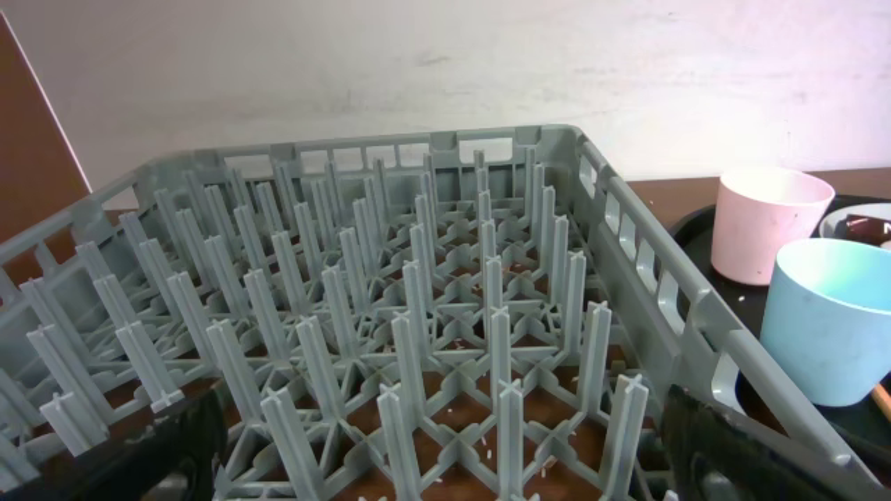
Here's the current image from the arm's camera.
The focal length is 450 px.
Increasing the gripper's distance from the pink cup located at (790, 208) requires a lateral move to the left.
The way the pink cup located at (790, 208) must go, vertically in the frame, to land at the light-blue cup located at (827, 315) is down.
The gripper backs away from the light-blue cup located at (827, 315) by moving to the left.
